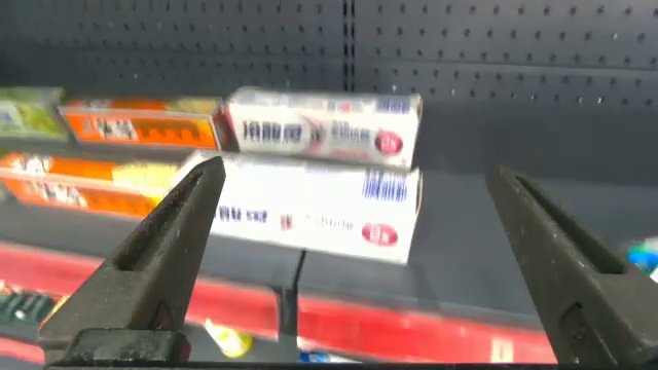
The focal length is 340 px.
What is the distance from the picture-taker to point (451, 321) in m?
0.25

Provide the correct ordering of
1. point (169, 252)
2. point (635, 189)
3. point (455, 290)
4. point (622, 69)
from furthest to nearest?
point (622, 69), point (635, 189), point (455, 290), point (169, 252)

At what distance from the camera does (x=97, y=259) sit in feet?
0.95

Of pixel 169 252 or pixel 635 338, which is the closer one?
pixel 635 338

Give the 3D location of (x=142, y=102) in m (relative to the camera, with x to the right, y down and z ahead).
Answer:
(-0.217, -0.104, 0.399)

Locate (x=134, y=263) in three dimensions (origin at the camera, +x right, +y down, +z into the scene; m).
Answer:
(-0.047, 0.018, 0.083)

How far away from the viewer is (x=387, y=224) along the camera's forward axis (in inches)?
9.78

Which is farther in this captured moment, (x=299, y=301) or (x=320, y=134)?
(x=320, y=134)

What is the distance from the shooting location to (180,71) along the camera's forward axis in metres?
0.48

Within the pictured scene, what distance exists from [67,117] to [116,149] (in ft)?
0.24

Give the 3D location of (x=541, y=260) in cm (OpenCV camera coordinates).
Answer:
(6.0, 2.0, 9.5)

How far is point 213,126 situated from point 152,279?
0.32 meters

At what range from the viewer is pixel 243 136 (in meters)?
0.37

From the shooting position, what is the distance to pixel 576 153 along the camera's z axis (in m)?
0.35

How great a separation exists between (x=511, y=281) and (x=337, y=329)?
13.8cm

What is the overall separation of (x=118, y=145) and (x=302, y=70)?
0.25 meters

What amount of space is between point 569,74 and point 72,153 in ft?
1.78

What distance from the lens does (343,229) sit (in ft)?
0.86

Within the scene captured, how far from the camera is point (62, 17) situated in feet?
1.50

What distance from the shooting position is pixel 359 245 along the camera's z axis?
271 millimetres

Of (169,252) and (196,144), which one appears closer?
(169,252)

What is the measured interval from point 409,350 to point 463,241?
0.10 metres

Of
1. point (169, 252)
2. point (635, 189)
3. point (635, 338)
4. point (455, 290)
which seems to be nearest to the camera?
point (635, 338)
